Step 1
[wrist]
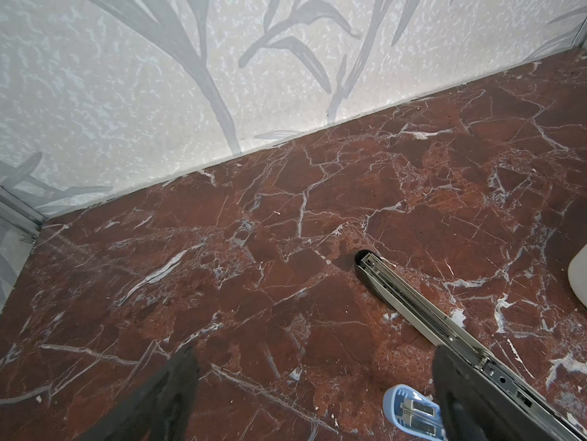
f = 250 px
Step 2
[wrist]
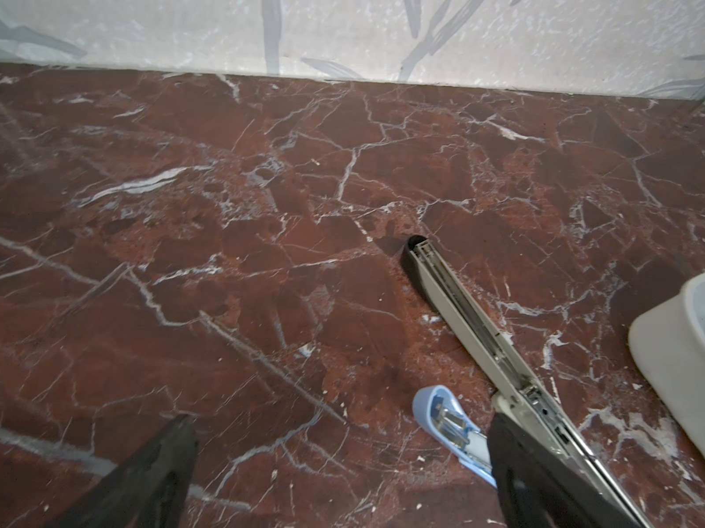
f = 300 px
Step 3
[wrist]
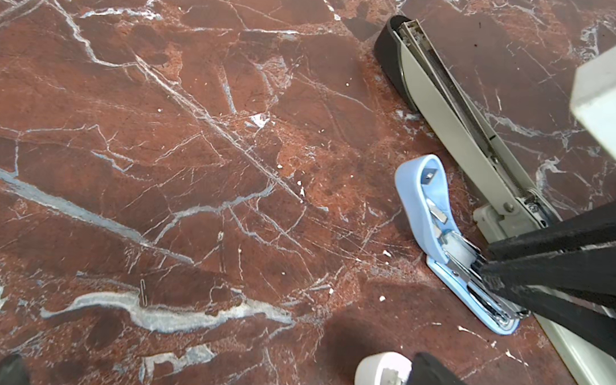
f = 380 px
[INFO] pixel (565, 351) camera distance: 27.0 centimeters
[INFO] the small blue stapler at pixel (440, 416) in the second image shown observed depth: 19.2 centimeters
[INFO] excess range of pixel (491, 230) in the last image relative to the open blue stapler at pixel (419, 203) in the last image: 5.6 centimeters
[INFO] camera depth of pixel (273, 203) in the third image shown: 23.5 centimeters
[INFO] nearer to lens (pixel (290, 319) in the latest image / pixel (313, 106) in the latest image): pixel (290, 319) in the latest image
